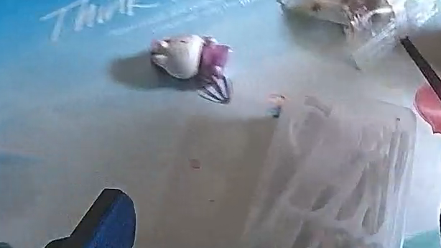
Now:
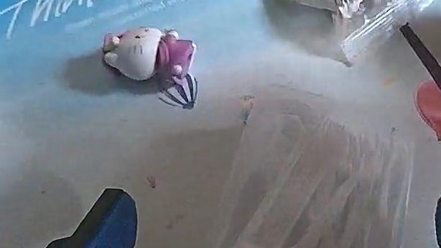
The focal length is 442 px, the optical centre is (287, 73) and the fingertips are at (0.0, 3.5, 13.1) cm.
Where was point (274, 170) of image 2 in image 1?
[301, 153]
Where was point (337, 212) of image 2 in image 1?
[354, 186]
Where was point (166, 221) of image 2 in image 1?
[209, 196]
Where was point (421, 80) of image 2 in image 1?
[419, 83]
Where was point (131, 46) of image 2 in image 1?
[178, 49]
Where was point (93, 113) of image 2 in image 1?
[141, 105]
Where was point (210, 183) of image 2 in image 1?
[248, 164]
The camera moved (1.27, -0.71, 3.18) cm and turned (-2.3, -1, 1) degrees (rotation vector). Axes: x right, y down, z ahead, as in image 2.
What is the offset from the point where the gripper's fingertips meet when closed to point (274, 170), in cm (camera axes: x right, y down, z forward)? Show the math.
Same point in image 1: (301, 153)
Lens distortion: small
Without the rotation = (301, 153) rotated by (2.3, 1, -1) degrees = (310, 135)
Shift in x = 310 - 274 = 36 px
Pixels from centre = 310 - 287 = 23 px
Depth = (focal length * move right - pixels from centre * move ahead) / shift = (442 * 1.27 - 23 * 3.18) / 36 = (561.34 - 73.14) / 36 = 488.2 / 36 = 13.6 cm
Right of the camera = (x - centre x) * depth / focal length = (274 - 287) * 13.6 / 442 = -0.4 cm
Down from the camera = (y - centre y) * depth / focal length = (170 - 73) * 13.6 / 442 = 3.0 cm
Offset = (right, down, depth) - fingertips = (-0.4, 3.0, 13.6) - (0.0, 3.5, 13.1) = (-0.4, -0.5, 0.5) cm
Between the fingers? maybe
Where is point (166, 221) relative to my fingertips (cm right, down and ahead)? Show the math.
Same point in image 1: (209, 196)
Lens distortion: too large to triangulate
Estimated depth ~ 13.2 cm
Right of the camera ~ -3.9 cm
Down from the camera ~ 4.7 cm
Offset = (right, down, depth) - fingertips = (-3.9, 4.7, 13.2) - (0.0, 3.5, 13.1) = (-3.9, 1.2, 0.1) cm
Between the fingers? maybe
